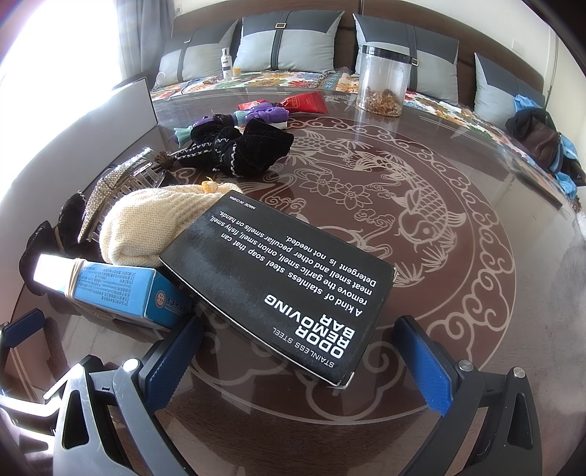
how far is the spot at pixel (340, 282) from the spot at pixel (482, 179) in real life
(in cm) Use a full sentence. -> A string stretched from the spot at pixel (482, 179) to the spot at pixel (340, 282) would measure 27.6 centimeters.
What's the range from the camera to the spot at pixel (340, 282)? (in cm) Use a full sentence. -> Along the camera's viewing axis, the spot at pixel (340, 282) is 9.1 centimeters out.
Estimate the camera's range to the spot at pixel (482, 179). (in cm) Use a full sentence. -> Looking through the camera, the spot at pixel (482, 179) is about 21.0 centimeters away.
Depth to the spot at pixel (320, 141), please. (in cm) Use a full sentence. -> From the viewpoint of this photo, the spot at pixel (320, 141) is 23.1 centimeters away.
the spot at pixel (127, 304) further from lens than the spot at pixel (440, 208) -> No
From the camera, how far is the spot at pixel (235, 283)? (in cm) Use a full sentence. -> The spot at pixel (235, 283) has a depth from the camera of 9.1 centimeters.
